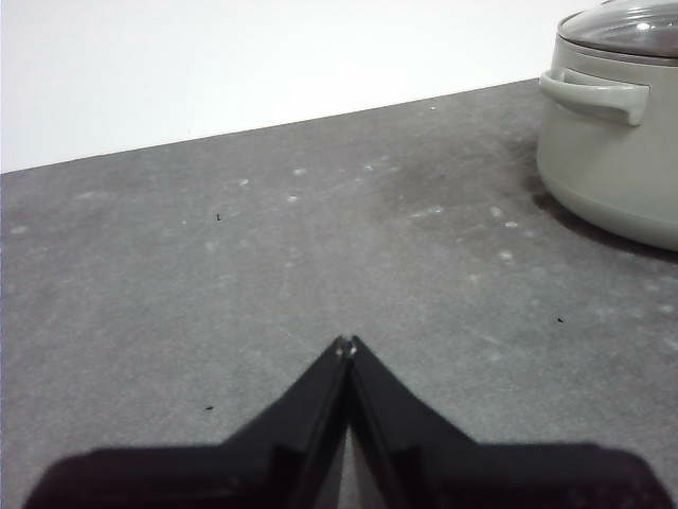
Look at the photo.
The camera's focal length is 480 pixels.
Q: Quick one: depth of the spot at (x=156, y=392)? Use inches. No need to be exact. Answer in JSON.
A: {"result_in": 11}
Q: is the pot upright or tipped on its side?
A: The pot is upright.
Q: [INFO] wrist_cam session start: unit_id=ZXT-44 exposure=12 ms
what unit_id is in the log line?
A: ZXT-44
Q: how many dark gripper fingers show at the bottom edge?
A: Two gripper fingers are visible.
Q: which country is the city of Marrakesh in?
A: Marrakesh is in Morocco.
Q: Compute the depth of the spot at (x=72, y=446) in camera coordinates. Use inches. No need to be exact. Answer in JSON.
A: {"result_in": 10}
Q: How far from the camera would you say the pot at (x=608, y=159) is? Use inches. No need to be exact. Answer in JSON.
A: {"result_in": 13}
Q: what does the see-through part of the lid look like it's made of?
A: It looks like glass.
